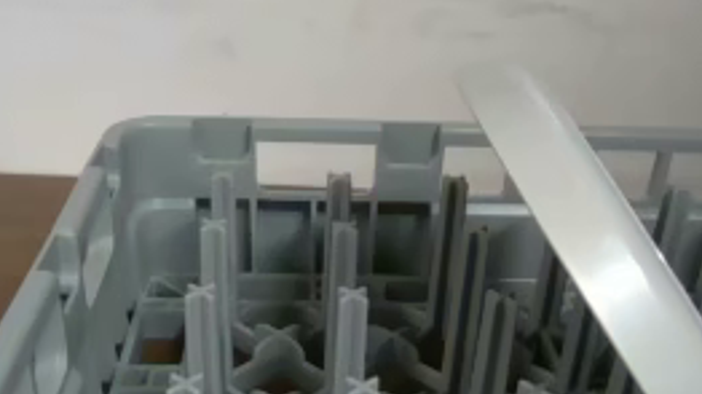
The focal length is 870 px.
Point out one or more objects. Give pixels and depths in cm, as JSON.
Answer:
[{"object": "plate", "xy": [617, 288], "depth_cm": 22.7}]

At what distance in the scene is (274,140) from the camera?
461mm

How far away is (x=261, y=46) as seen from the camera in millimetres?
600

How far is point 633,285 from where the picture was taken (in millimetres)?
227

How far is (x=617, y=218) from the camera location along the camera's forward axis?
23.7 cm

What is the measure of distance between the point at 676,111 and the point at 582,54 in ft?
0.267

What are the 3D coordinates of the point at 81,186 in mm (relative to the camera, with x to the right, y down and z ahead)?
(-113, -4, 365)

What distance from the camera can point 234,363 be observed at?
1.352ft

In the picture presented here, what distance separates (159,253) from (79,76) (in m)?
0.200

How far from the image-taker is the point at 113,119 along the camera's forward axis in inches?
24.31

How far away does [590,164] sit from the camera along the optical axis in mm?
248

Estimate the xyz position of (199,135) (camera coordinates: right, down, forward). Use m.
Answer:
(-0.078, -0.031, 0.450)

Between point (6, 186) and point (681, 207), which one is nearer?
point (681, 207)

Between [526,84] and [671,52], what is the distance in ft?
1.250

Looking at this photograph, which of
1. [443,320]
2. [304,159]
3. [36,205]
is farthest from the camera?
[36,205]

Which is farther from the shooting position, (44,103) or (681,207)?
(44,103)

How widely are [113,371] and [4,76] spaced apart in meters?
0.301

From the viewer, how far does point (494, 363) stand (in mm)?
323
